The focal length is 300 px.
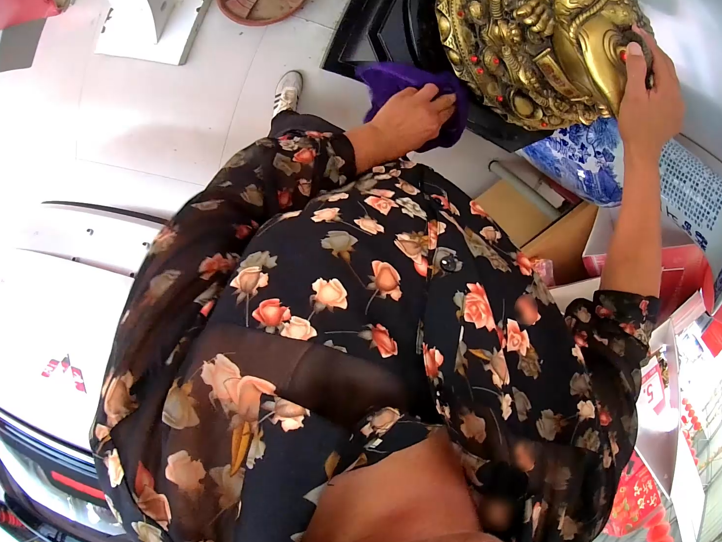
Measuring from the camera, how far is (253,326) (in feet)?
0.483

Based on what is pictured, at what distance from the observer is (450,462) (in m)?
0.140

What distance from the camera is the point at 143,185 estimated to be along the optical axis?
1184 millimetres

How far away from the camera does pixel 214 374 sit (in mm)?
128

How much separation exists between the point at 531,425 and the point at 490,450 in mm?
46

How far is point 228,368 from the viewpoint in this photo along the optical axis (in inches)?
5.22

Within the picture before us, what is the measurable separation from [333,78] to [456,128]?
95.7 cm

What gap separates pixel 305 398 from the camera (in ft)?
0.456

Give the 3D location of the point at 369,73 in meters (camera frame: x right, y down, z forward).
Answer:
(0.014, -0.342, 0.443)

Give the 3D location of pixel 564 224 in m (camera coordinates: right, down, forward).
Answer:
(0.677, -0.153, 0.832)

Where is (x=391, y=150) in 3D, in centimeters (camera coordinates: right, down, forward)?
(4.1, -16.0, 38.0)

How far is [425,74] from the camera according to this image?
14.58 inches

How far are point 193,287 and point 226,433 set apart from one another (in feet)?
0.305

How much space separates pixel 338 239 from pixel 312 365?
0.079 metres

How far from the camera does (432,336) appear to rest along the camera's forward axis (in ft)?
0.582

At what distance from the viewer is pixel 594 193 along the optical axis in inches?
20.61
